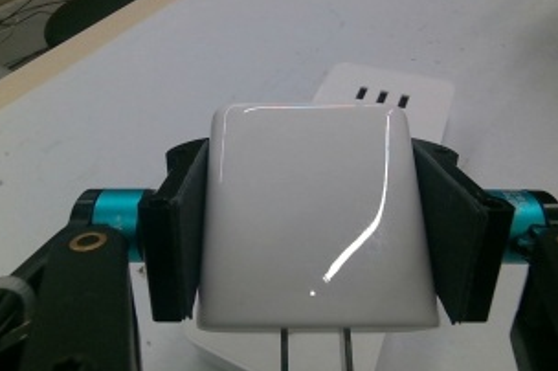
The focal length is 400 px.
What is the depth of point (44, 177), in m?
0.304
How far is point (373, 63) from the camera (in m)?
0.339
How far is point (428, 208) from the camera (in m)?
0.087
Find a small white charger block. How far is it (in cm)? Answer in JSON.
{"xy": [316, 258], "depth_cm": 8.4}
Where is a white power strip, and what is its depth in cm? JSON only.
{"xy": [243, 353], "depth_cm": 17.4}
